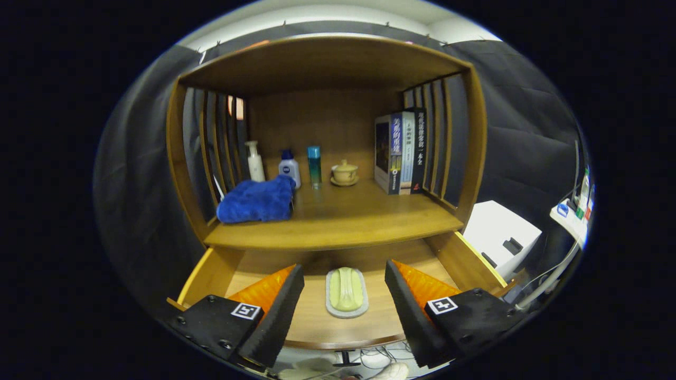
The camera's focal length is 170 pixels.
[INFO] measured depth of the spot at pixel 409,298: 8.1 centimetres
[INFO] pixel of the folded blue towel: 257,201
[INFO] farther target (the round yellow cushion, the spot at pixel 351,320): No round yellow cushion in view
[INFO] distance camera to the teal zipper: No teal zipper visible
